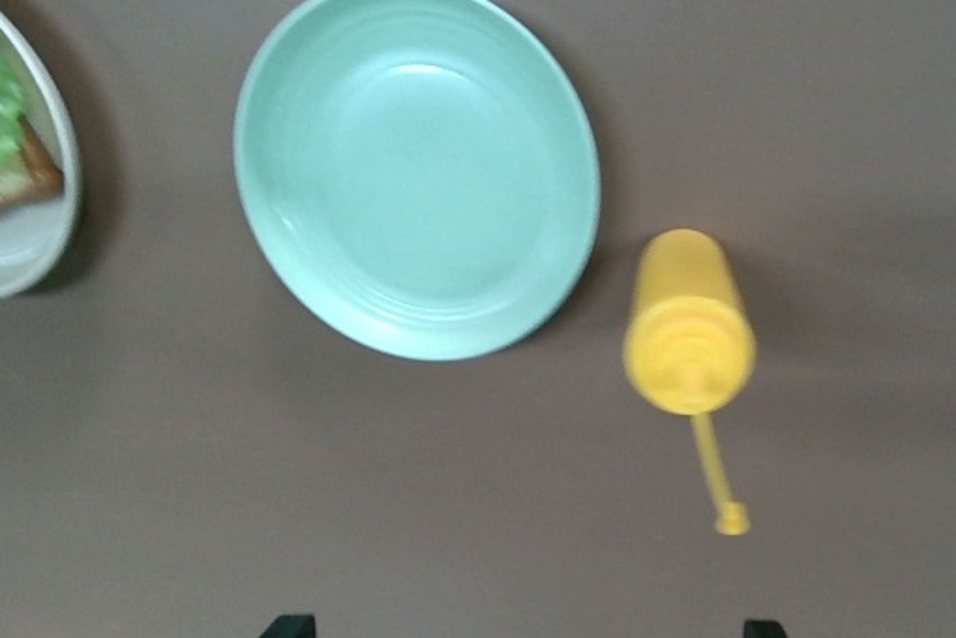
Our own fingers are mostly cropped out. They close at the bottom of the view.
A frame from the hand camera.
Are my finger tips less than 19 cm off from the mint plate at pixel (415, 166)? Write 1 for yes and 0 for no.
=> 0
Does the bottle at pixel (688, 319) lie closer than 26 cm to the tips of the claw? Write 1 for yes and 0 for no.
=> 1
